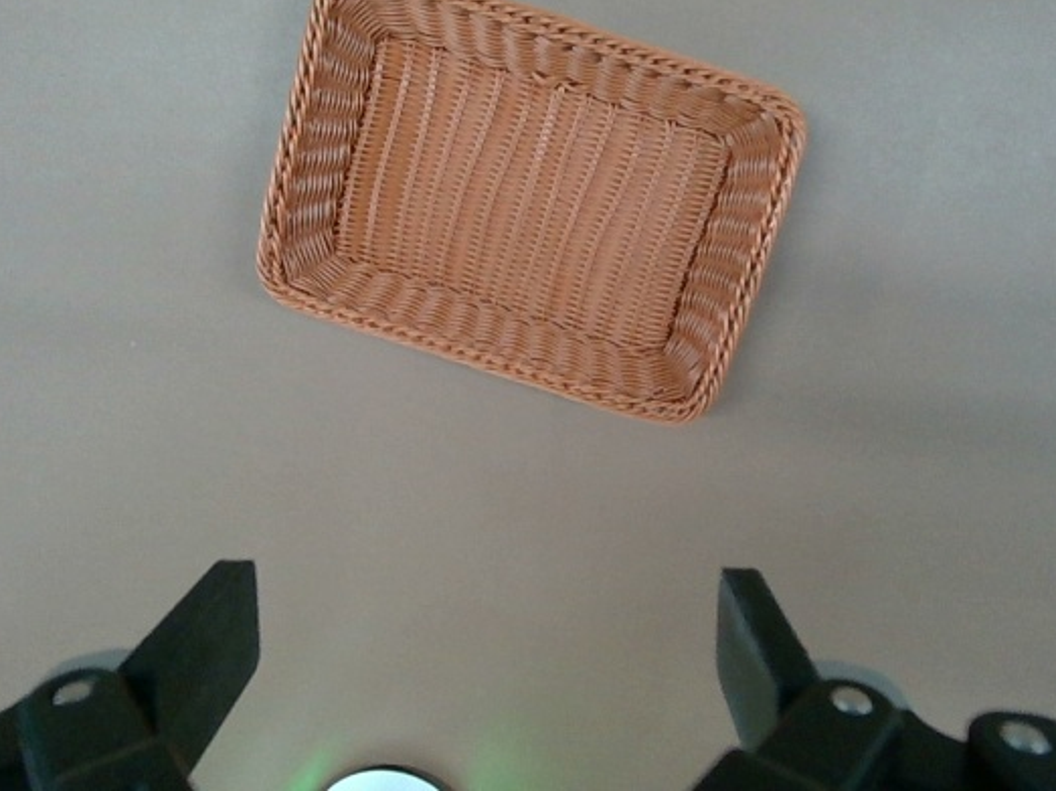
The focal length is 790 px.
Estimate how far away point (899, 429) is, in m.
0.631
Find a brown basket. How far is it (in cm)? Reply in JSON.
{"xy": [520, 193], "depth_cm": 60.2}
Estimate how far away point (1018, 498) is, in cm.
63.8
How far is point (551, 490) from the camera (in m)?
0.652
